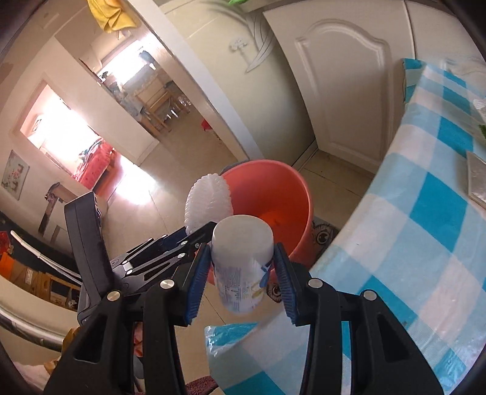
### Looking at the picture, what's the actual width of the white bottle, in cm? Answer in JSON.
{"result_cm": 3.3}

